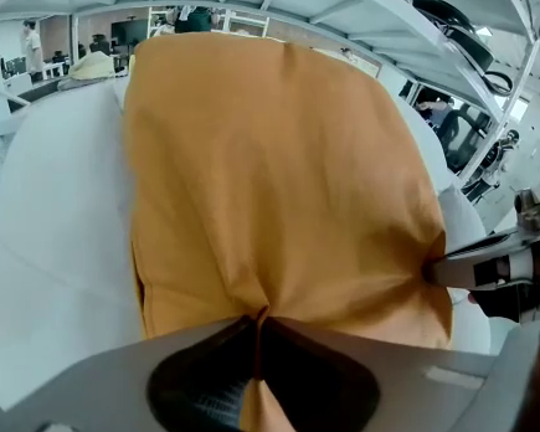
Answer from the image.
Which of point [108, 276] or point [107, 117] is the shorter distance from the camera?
point [108, 276]
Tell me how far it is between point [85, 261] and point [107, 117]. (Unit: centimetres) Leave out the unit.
14.9
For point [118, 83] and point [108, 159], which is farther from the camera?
point [118, 83]
